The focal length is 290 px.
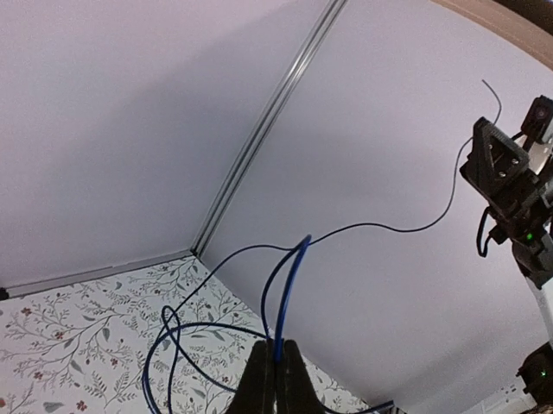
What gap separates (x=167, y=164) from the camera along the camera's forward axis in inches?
22.71

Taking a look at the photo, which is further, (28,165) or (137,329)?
(137,329)

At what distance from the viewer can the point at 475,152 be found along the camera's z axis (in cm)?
24.8

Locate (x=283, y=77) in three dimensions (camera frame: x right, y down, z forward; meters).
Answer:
(0.025, -0.320, 0.702)

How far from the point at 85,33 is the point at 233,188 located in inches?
22.12

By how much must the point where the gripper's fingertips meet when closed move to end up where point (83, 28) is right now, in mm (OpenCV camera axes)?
(-250, -281, 189)

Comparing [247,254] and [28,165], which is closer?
[28,165]

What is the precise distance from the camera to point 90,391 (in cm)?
32.7

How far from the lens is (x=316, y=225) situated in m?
0.71

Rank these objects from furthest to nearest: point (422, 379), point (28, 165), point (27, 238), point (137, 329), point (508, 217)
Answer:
point (422, 379), point (137, 329), point (27, 238), point (28, 165), point (508, 217)

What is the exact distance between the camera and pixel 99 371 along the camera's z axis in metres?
0.37

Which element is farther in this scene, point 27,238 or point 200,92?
point 200,92

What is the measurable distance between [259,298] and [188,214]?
302mm

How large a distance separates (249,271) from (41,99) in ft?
2.15

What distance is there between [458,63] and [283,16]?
16.23 inches

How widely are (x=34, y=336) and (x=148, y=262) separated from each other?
0.36 meters

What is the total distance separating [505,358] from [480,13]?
2.23 metres

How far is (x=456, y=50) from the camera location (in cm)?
53.2

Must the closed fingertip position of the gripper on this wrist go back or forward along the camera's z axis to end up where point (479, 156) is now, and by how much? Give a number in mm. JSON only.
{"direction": "forward", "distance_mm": 152}

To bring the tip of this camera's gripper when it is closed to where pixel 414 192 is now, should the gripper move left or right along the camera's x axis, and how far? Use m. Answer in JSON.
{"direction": "right", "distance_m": 0.310}

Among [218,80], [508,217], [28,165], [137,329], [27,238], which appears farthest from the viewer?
[218,80]

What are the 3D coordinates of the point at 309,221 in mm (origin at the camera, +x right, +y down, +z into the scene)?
(88, 44, 719)

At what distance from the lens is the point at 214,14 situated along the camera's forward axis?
1.413ft

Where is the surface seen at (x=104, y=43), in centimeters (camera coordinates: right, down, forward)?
(-23.5, -22.2, 32.2)

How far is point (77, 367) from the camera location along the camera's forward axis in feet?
1.14

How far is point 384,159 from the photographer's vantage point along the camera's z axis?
0.63 metres

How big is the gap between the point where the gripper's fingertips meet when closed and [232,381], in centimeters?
50.9
